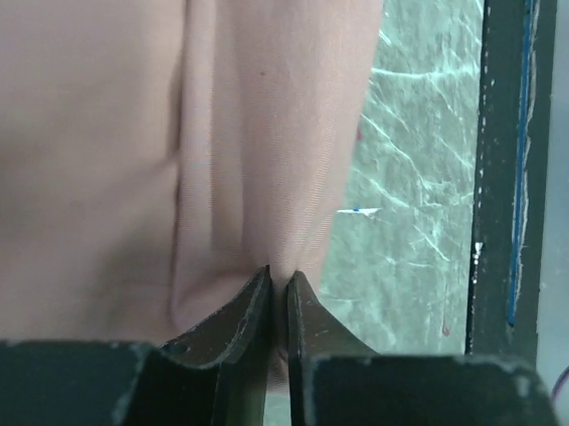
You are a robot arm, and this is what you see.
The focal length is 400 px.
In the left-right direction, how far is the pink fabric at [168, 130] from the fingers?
That's 45 mm to the left.

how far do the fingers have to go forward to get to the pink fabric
The pink fabric is 45 mm ahead.

